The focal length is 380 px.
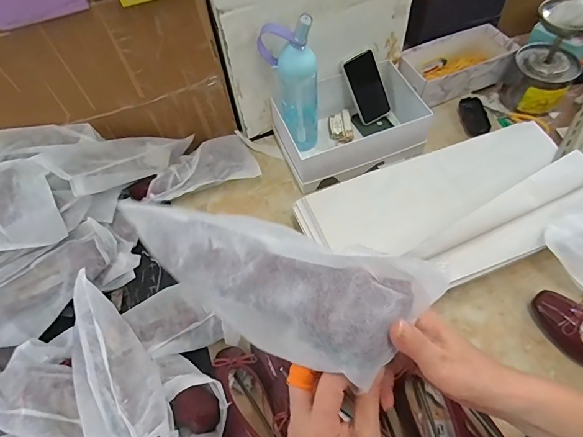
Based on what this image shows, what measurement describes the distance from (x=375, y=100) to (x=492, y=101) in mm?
332

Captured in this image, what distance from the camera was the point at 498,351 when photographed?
2.179ft

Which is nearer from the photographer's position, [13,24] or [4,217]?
[13,24]

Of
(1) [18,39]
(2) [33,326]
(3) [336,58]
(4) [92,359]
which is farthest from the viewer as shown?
(3) [336,58]

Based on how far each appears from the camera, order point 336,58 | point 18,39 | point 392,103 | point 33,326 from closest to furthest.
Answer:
1. point 18,39
2. point 33,326
3. point 336,58
4. point 392,103

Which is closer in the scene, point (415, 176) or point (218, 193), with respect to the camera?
point (415, 176)

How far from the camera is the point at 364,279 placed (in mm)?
281

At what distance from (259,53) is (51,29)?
0.345m

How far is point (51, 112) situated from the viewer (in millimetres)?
729

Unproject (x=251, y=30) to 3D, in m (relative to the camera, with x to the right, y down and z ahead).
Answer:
(-0.074, -0.344, 0.695)

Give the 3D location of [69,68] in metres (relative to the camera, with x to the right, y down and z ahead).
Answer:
(-0.389, -0.262, 0.666)

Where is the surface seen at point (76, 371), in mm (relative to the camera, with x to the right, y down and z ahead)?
(-326, 231, 576)

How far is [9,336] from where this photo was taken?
2.190 ft

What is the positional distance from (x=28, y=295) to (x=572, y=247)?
970 mm

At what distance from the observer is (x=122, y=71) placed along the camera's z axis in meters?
0.703

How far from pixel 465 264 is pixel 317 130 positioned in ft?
1.434

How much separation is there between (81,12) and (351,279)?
24.24 inches

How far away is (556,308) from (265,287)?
62.1 cm

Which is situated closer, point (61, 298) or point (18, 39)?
point (18, 39)

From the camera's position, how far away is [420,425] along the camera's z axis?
1.701ft

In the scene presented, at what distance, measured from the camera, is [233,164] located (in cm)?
81.8

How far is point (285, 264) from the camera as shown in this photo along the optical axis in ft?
0.989

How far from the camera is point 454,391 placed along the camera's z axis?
0.287 meters
